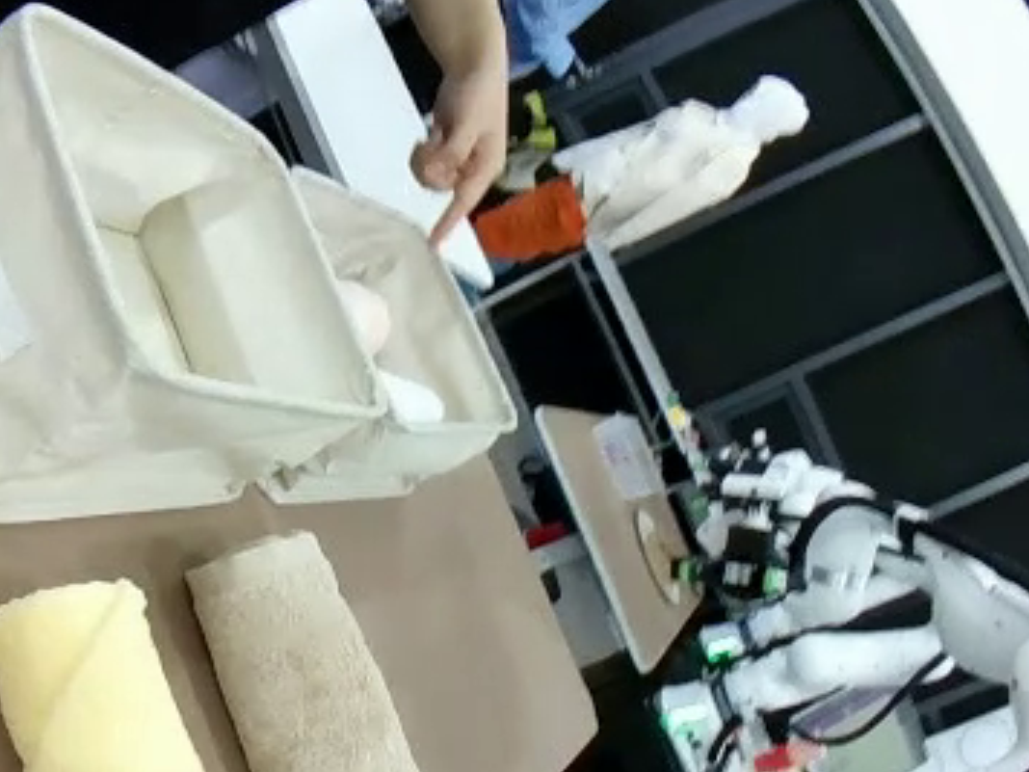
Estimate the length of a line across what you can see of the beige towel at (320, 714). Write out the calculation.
Real size ≈ 8.5 cm
Edge pixels: (246, 749), (382, 686)
Size in the image = sqrt((382 - 246)^2 + (749 - 686)^2) = 150 px
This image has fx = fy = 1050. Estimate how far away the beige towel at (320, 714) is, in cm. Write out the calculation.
Distance = focal length * real size / size in the image = 1050 * 8.5 / 150 = 59.5 cm
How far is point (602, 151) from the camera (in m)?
3.187
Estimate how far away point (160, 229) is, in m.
0.692
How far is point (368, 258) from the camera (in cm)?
94.8
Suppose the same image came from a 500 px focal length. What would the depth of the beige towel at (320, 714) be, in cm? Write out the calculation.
Distance = focal length * real size / size in the image = 500 * 8.5 / 150 = 28.3 cm
